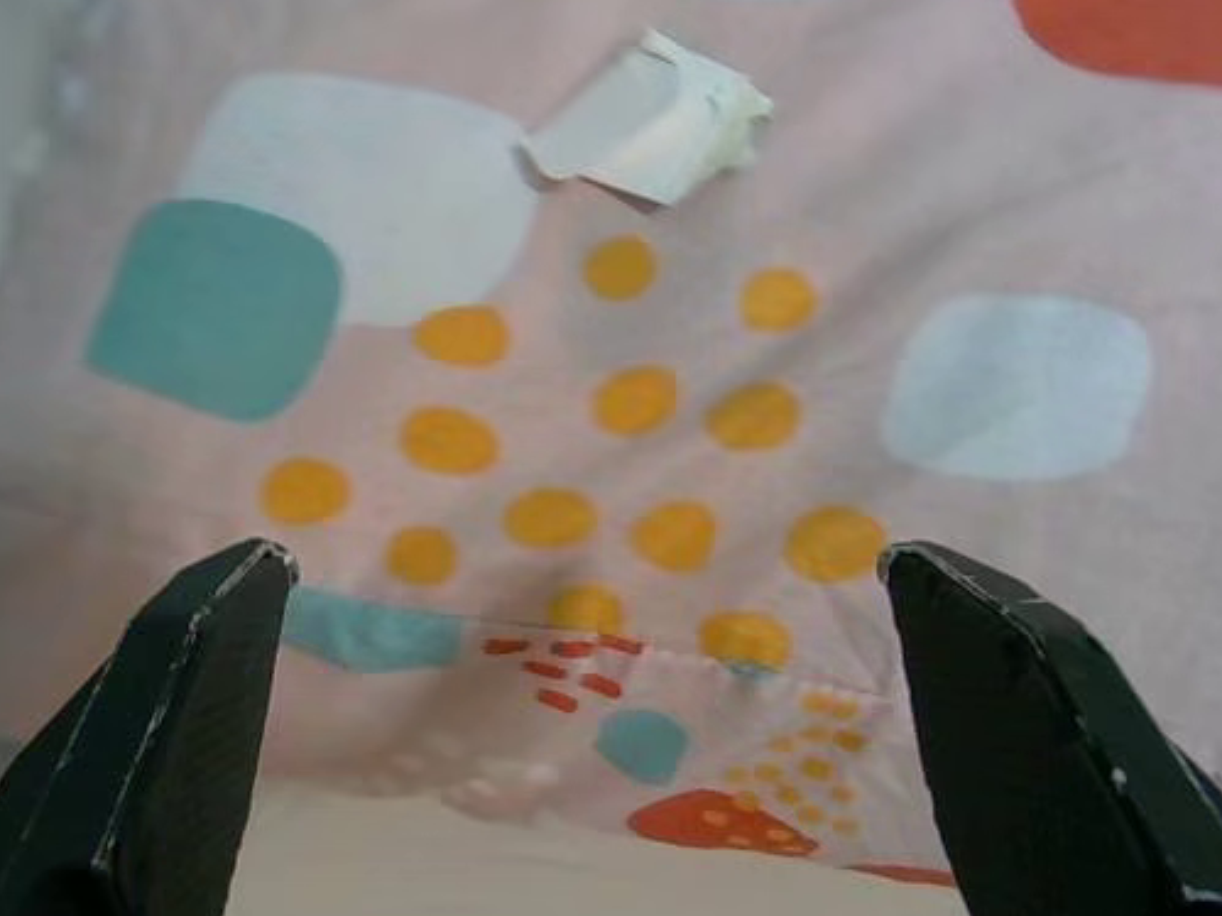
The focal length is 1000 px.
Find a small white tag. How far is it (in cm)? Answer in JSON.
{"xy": [650, 113], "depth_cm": 19.6}
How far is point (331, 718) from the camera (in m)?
0.20
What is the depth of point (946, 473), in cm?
19.2
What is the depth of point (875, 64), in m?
0.19
